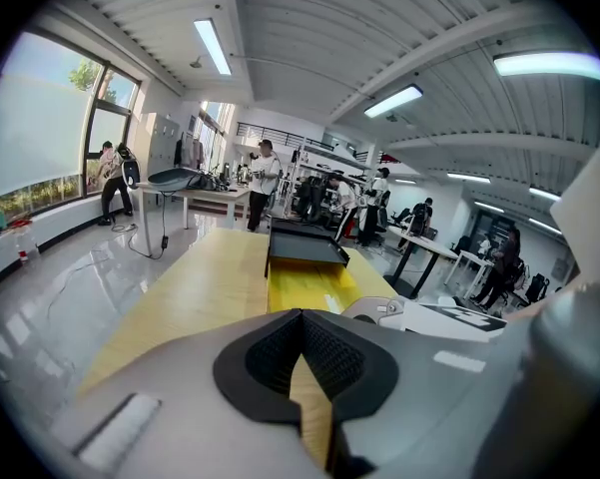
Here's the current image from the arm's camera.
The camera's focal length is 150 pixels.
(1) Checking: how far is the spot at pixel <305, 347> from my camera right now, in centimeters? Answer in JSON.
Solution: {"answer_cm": 9.9}
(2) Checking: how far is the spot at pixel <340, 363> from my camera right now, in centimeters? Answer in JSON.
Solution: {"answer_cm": 6.8}
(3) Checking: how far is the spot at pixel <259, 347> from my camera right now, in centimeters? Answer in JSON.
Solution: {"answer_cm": 6.9}
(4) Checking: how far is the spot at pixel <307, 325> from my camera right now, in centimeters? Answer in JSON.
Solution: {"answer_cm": 9.9}
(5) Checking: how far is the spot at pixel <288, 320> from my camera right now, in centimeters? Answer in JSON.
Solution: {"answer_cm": 9.5}
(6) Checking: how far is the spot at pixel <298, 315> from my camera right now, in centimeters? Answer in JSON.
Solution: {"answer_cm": 10.2}
